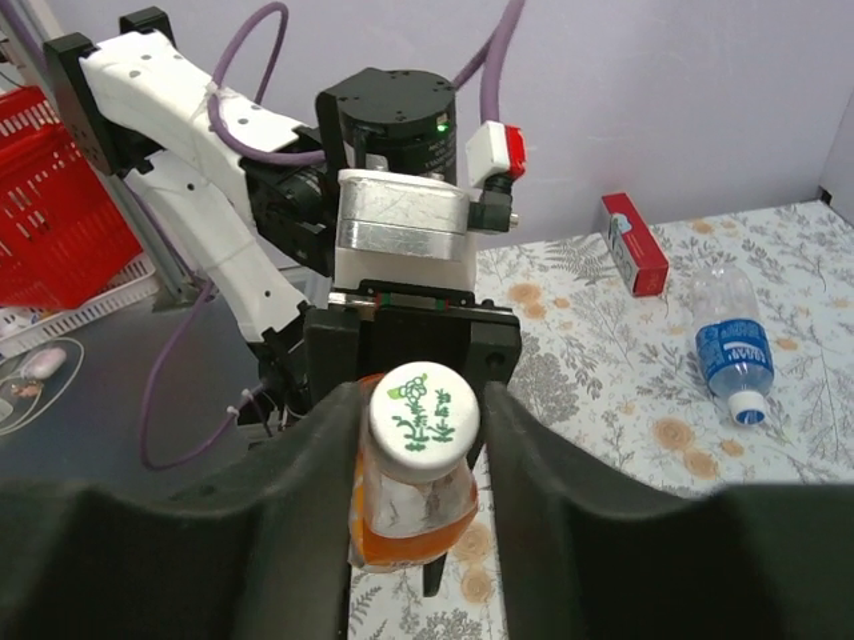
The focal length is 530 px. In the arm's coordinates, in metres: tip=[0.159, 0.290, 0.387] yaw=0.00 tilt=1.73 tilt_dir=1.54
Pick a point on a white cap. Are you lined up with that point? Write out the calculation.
White cap: pixel (422, 410)
Where the gripper would land, going straight down: (422, 393)
Error right in the picture ≈ 0.001 m
Error up in the picture ≈ -0.012 m
Picture right, in the arm's axes = (cos(yaw), sin(yaw)) = (cos(0.00), sin(0.00)) = (1.000, 0.000)
Picture up, in the arm's axes = (-sin(yaw), cos(yaw)) = (0.000, 1.000)
Move = error right × picture right + error up × picture up = 0.001 × (1.000, 0.000) + (-0.012) × (0.000, 1.000) = (0.001, -0.012) m
Goal = tip + move = (0.159, 0.290) + (0.001, -0.012) = (0.160, 0.278) m
Length of the move = √(0.001² + (-0.012)²) = 0.012 m
Lined up (within 0.02 m)? 0.012 < 0.02, so yes
